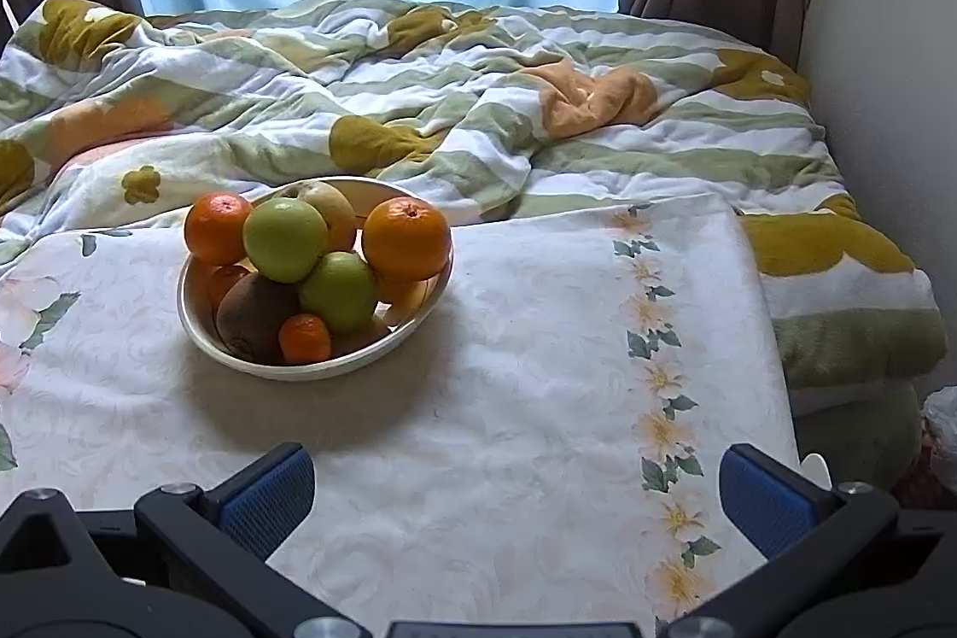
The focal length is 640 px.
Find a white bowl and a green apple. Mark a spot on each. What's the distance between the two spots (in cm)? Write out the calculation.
White bowl: pixel (215, 349), depth ≈ 36.9 cm
Green apple: pixel (282, 234), depth ≈ 37.3 cm
Difference across the image ≈ 8.4 cm
Depth difference = 37.3 - 36.9 = 0.4 cm
Total distance = sqrt(difference across the image^2 + depth difference^2) = sqrt(8.4^2 + 0.4^2) = 8.4 cm
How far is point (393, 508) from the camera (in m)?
0.336
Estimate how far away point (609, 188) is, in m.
0.867
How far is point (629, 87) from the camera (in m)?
0.981
